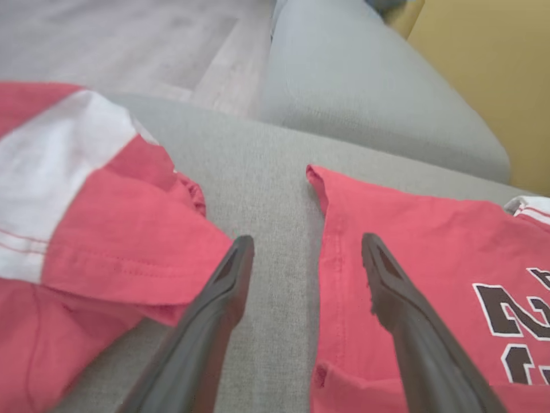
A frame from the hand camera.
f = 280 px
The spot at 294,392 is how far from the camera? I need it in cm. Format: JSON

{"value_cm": 14.4}

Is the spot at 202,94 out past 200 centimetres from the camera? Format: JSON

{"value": false}

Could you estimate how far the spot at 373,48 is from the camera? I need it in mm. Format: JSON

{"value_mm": 788}

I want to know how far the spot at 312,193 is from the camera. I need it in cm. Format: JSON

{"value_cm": 26.0}

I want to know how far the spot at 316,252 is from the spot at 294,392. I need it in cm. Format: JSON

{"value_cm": 9.5}

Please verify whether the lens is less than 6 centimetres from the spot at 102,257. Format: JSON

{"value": false}

